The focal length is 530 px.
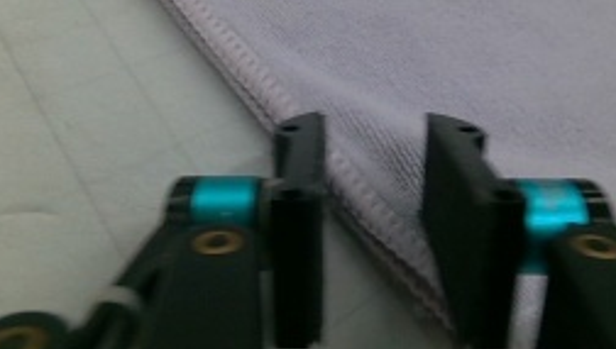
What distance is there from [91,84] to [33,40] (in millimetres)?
18

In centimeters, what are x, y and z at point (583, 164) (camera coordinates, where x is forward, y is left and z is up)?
(12.5, -6.6, 0.2)

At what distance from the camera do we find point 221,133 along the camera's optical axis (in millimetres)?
118

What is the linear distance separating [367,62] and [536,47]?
62mm

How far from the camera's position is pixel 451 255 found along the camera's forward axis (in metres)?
0.084

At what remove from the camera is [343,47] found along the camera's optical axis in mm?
128

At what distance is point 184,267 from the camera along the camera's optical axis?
0.214 feet

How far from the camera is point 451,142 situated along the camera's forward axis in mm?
86

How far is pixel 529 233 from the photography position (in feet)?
0.245

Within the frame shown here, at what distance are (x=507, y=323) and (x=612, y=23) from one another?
140 mm

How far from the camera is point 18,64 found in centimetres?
11.5

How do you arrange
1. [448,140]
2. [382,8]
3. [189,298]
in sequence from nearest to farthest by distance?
[189,298] < [448,140] < [382,8]

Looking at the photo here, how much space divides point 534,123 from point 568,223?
0.061 m

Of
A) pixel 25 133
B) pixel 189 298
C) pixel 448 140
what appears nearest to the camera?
pixel 189 298

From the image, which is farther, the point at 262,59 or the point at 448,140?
the point at 262,59

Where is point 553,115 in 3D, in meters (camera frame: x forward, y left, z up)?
(0.134, -0.063, 0.015)

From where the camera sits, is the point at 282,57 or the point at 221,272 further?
the point at 282,57

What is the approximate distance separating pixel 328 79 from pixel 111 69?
0.049 metres

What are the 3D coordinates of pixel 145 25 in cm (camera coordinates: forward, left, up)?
(12.9, 4.0, 3.7)

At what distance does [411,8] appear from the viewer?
14.9 centimetres

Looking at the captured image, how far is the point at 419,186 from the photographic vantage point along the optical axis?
0.101 metres

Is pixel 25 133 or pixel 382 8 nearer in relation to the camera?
pixel 25 133

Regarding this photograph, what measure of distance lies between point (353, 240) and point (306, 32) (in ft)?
0.188
